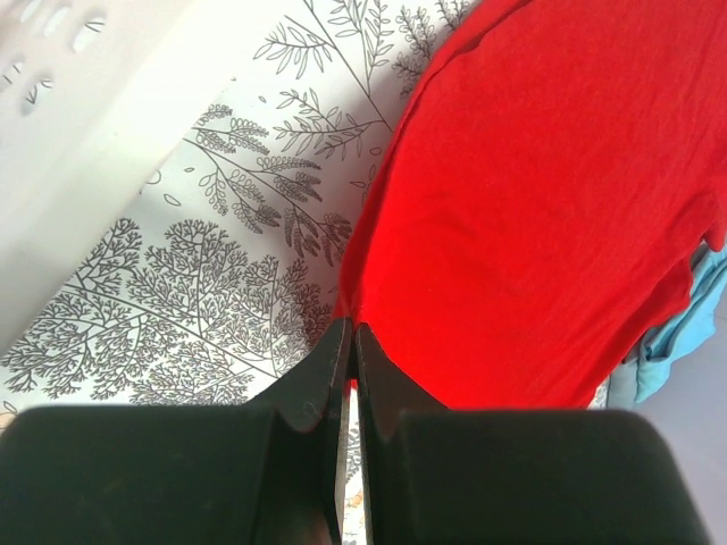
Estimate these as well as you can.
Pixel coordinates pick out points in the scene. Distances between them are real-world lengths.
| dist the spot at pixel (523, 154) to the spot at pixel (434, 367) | 13.7cm |
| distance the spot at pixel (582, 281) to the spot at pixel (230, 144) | 30.6cm |
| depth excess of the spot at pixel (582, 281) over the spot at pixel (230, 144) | 20.1cm |
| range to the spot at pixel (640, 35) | 27.1cm |
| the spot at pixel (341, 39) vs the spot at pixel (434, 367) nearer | The spot at pixel (341, 39) |
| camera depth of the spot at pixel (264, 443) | 3.3cm |
